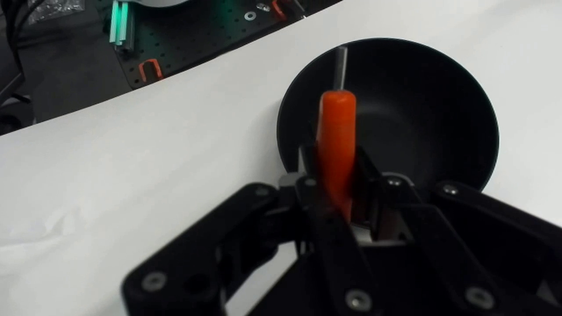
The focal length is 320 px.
I'm wondering how far the point at (463, 30) is from the point at (452, 192). Answer in millimetres.
Answer:
Around 339 mm.
Looking at this photo, what's the depth of the point at (381, 88)? Answer in millimetres.
Answer:
Depth: 329 mm.
Is the point at (452, 192) nearer the camera than the point at (463, 30) is? Reply YES or NO.
Answer:
YES
Depth to the point at (149, 87), please. Answer in millimetres.
Answer:
The depth is 382 mm.
